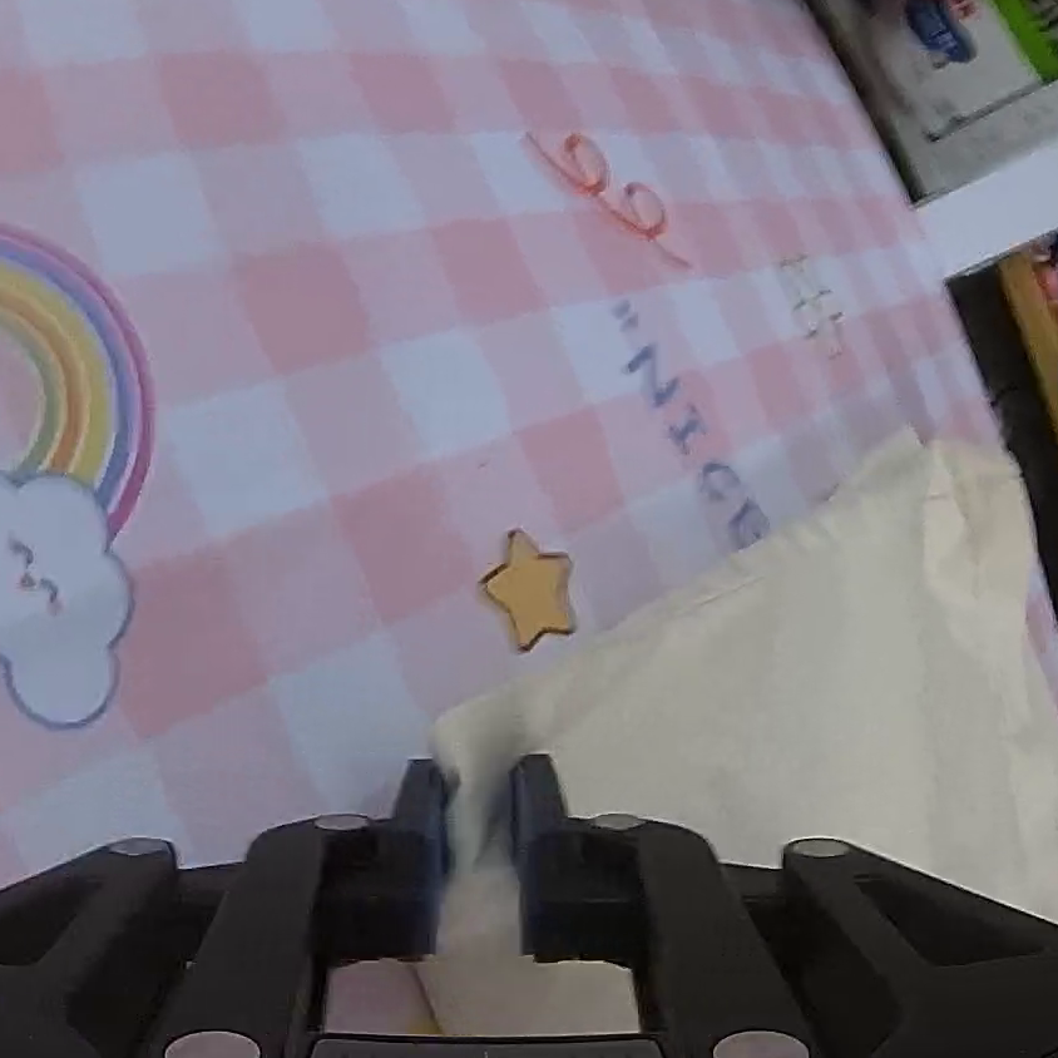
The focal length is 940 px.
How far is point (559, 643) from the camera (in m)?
0.19
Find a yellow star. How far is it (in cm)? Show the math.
Location: (533, 588)
Endpoints: (504, 543), (564, 636)
Size in pixels = sqrt((564 - 504)^2 + (636 - 543)^2) = 111 px
True size: about 2.3 cm
Depth = focal length * true size / size in pixels = 940 * 2.3 / 111 = 19.5 cm
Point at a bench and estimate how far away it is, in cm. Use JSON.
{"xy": [238, 105], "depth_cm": 17.4}
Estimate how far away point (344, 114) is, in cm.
19.2
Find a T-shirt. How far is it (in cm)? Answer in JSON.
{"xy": [840, 682], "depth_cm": 22.8}
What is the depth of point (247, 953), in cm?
7.3
